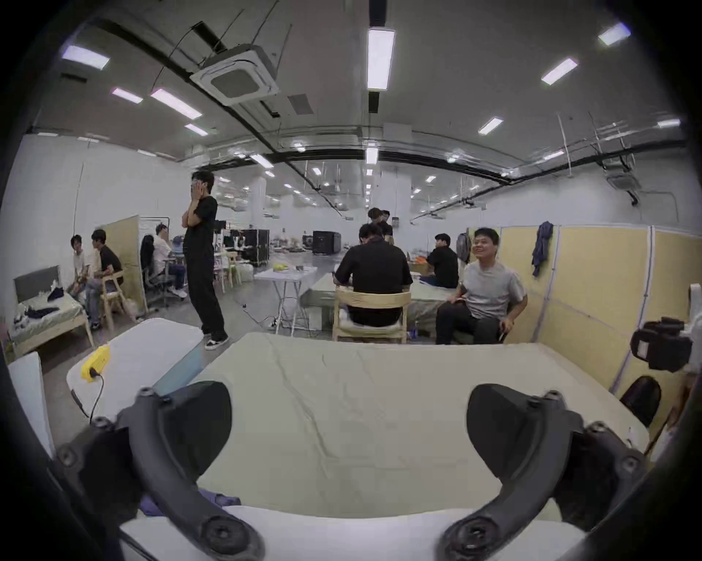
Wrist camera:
### What's the depth to the point at (379, 230) in metres?
Around 1.51 m.

### Compute the depth of the point at (370, 99) in camera coordinates. In metres, please.
Around 4.40 m.

### Depth to the point at (288, 419), please. In metres, please.
Around 0.55 m.

### Please report the distance between the lens and the point at (325, 155). In metres, please.
Around 5.50 m.

### distance from camera to the point at (361, 299) in metres?
Around 1.28 m.

### Depth ordering question: the point at (464, 435) in front of the point at (353, 256) relative to the camera? True or false?
True.

